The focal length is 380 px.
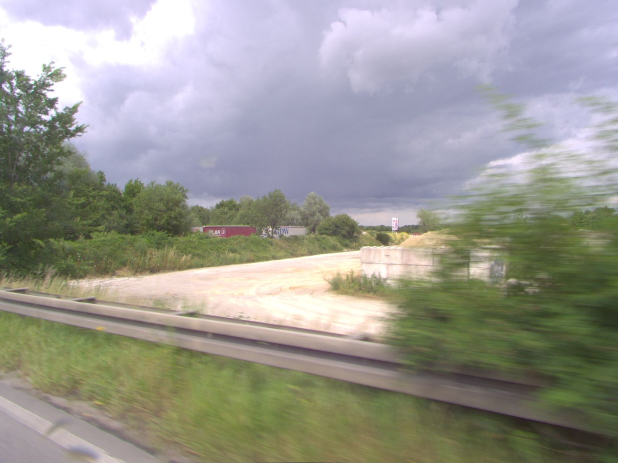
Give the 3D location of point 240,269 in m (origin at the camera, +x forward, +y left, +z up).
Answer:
(38.00, 6.90, -3.67)

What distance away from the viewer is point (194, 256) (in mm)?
42804

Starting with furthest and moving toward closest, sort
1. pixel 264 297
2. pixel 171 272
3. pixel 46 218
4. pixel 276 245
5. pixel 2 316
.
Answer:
pixel 276 245, pixel 171 272, pixel 264 297, pixel 46 218, pixel 2 316

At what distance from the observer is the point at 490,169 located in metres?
2.15

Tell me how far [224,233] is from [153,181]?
15.0 m

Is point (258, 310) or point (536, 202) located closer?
point (536, 202)

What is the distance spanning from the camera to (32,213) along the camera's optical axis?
1293 cm

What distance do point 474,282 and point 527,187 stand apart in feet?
2.20

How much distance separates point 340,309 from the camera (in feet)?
53.4

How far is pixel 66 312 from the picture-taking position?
15.5 ft

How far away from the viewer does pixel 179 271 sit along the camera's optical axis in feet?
122

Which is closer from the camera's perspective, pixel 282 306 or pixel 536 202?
pixel 536 202

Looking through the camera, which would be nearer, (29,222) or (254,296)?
(29,222)

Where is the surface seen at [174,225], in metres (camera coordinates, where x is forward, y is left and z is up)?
(50.95, 18.30, 0.78)

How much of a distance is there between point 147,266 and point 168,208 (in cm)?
1680

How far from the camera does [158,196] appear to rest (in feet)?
163

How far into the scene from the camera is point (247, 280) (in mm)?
28500

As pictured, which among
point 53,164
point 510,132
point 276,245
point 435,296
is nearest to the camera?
point 510,132

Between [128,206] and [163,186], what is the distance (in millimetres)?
6663

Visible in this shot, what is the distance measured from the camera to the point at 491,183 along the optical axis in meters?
2.20

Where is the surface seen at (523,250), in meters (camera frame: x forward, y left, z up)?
(2.46, -1.37, -0.12)

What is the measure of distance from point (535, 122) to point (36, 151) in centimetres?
1684

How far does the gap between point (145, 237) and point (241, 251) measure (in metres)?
12.6
